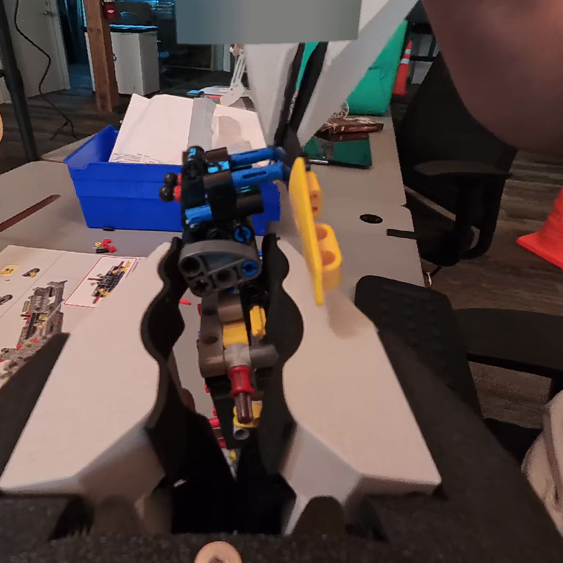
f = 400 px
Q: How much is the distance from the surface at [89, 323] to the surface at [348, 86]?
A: ~9.5 cm
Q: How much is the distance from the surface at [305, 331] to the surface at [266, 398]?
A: ~2.1 cm
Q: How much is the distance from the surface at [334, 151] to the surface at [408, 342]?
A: ~69.3 cm
